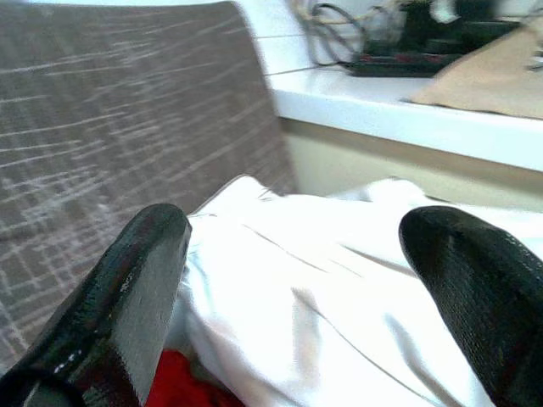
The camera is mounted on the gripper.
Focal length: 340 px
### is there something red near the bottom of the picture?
yes, there's something red at the bottom.

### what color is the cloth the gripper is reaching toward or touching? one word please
white

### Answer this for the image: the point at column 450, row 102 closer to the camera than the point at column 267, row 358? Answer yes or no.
No

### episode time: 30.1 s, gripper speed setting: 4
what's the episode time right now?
30.1 s

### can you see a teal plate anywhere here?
no, there's no teal plate in view.

